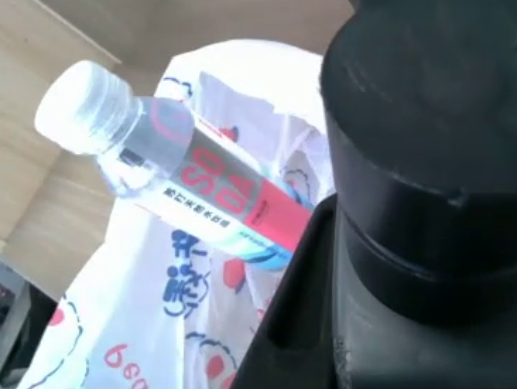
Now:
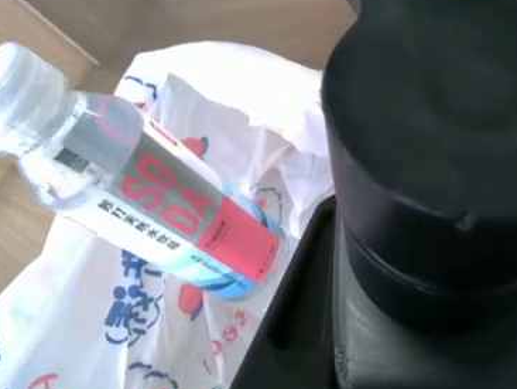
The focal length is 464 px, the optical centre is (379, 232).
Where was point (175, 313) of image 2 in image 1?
[221, 287]
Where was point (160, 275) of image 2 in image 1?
[206, 254]
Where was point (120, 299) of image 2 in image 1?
[174, 277]
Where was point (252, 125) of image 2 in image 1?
[276, 113]
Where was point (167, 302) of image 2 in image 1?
[213, 278]
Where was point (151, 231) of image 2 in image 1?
[206, 212]
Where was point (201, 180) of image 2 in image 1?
[244, 165]
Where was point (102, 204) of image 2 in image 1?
[166, 191]
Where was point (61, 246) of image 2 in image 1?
[120, 233]
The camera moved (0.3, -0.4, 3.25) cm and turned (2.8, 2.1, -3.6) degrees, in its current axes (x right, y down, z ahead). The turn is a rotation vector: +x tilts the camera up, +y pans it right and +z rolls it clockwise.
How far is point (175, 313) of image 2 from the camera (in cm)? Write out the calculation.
Same point in image 1: (221, 287)
Lens distortion: small
With the camera's turn undone = (221, 287) rotated by (-2.8, -2.1, 3.6) degrees = (197, 300)
Parallax in x = 197 - 175 = 22 px
Pixels from centre = 197 - 379 = -182 px
Depth = (focal length * move right - pixels from centre * move ahead) / parallax = (464 * 0.3 - (-182) * 3.25) / 22 = (139.2 - (-591.5)) / 22 = 730.7 / 22 = 33.2 cm
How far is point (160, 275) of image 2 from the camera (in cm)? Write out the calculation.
Same point in image 1: (206, 254)
Lens distortion: small
With the camera's turn undone = (206, 254) rotated by (-2.8, -2.1, 3.6) degrees = (184, 266)
Parallax in x = 184 - 160 = 24 px
Pixels from centre = 184 - 379 = -195 px
Depth = (focal length * move right - pixels from centre * move ahead) / parallax = (464 * 0.3 - (-195) * 3.25) / 24 = (139.2 - (-633.75)) / 24 = 772.95 / 24 = 32.2 cm
